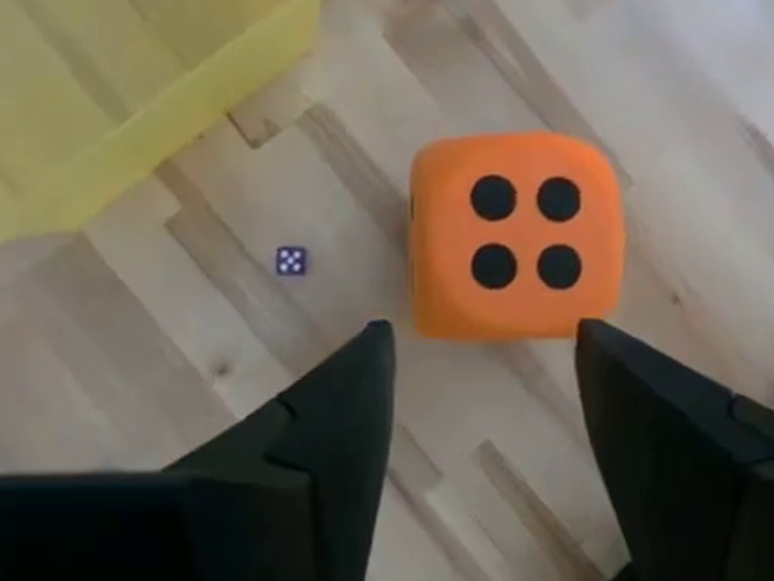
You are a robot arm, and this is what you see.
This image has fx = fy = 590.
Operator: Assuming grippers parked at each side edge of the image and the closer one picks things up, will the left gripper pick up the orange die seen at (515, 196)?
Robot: no
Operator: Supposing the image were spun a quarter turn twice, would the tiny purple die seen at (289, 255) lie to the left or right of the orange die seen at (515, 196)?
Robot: right
